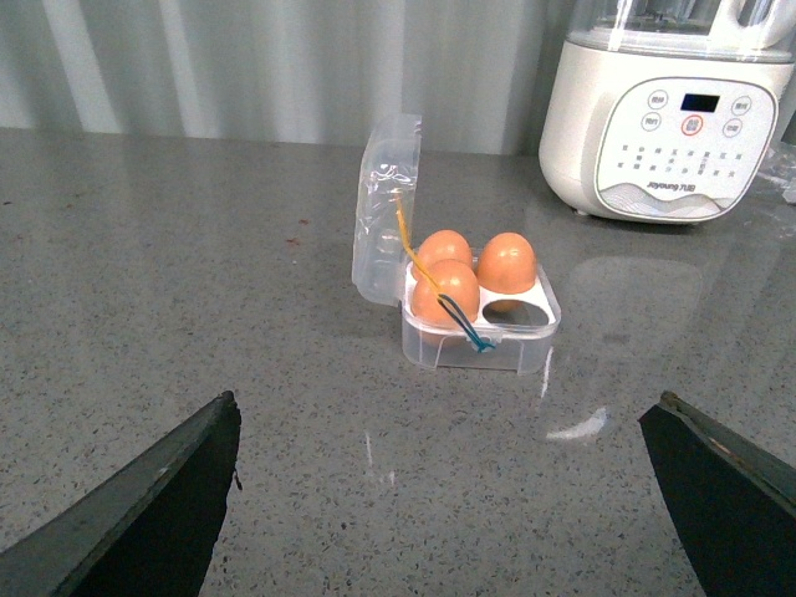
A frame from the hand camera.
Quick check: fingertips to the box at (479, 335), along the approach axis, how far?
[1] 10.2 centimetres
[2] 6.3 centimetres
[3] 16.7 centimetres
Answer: 3
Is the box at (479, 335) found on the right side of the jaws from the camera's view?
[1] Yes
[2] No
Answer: 1
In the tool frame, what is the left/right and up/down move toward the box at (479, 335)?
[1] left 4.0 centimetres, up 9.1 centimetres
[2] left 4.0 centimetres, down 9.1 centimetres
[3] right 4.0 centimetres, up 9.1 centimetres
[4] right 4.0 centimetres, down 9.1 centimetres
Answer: 4
